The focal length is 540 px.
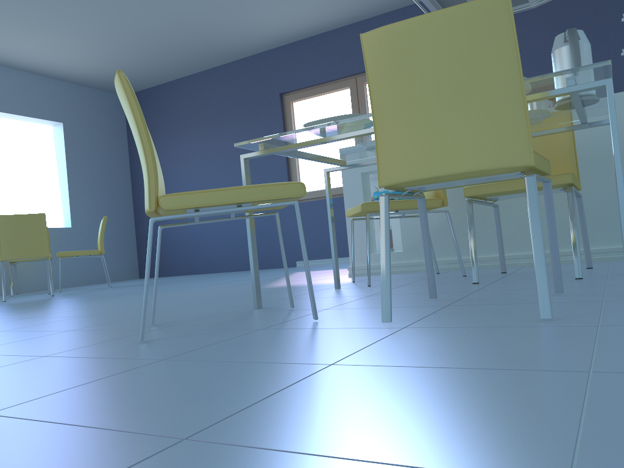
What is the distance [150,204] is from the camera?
4.54ft

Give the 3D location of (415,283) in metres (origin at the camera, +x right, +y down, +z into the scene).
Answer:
(0.45, 0.22, 2.37)

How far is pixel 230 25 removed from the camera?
5.44m

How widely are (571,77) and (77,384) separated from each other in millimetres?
1355

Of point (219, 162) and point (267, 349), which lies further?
point (219, 162)

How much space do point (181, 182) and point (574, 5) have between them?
470 cm

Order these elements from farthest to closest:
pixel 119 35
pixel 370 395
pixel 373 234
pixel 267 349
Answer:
pixel 119 35
pixel 373 234
pixel 267 349
pixel 370 395

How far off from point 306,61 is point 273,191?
485 cm

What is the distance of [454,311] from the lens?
1.41 metres

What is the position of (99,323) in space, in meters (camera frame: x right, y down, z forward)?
(-0.77, 0.32, 1.94)

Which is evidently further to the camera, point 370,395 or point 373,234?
point 373,234

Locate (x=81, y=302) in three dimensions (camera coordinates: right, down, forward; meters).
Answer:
(-1.39, 0.41, 3.26)

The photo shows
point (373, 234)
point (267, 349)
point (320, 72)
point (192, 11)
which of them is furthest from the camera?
point (320, 72)

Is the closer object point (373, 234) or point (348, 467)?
point (348, 467)

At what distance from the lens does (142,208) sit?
23.8 feet

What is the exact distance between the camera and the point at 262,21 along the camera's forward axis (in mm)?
5412

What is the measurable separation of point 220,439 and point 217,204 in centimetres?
89

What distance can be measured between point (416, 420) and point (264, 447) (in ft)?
0.55

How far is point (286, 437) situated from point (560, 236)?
8.24ft

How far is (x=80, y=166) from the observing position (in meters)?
6.66

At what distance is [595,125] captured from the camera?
76.2 inches

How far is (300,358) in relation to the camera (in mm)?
986

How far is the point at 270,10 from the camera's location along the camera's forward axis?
5182 millimetres
